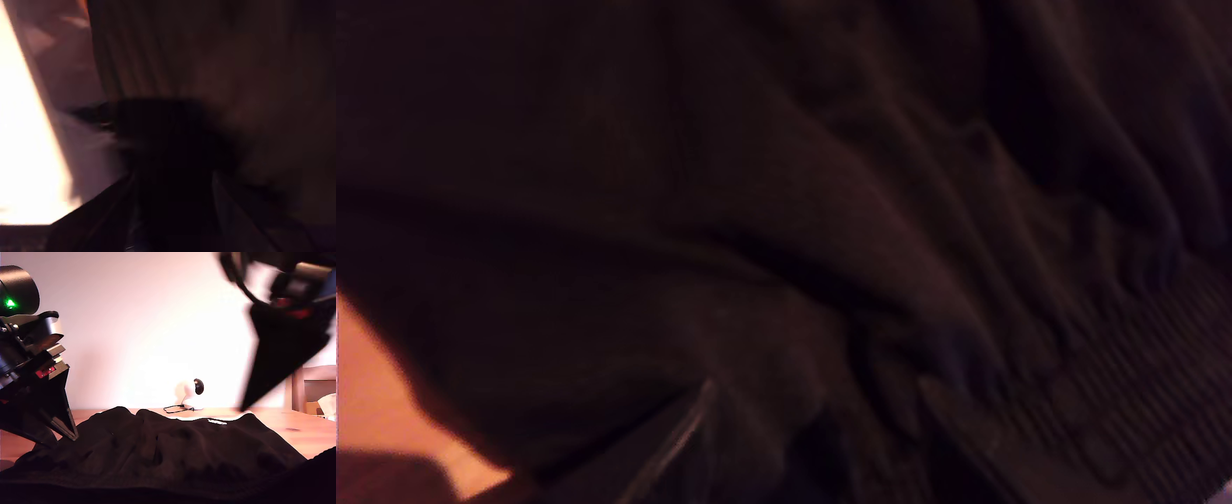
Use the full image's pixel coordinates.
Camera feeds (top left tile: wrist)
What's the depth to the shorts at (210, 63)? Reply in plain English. The estimated depth of the shorts at (210, 63) from the camera is 23.3 cm.
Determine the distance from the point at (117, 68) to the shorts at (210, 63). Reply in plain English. A string stretched from the point at (117, 68) to the shorts at (210, 63) would measure 9.5 cm.
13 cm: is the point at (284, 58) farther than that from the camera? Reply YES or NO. YES
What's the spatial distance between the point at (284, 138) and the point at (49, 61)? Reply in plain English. Between the point at (284, 138) and the point at (49, 61), the distance is 25.3 cm.
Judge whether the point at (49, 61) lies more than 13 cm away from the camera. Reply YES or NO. YES
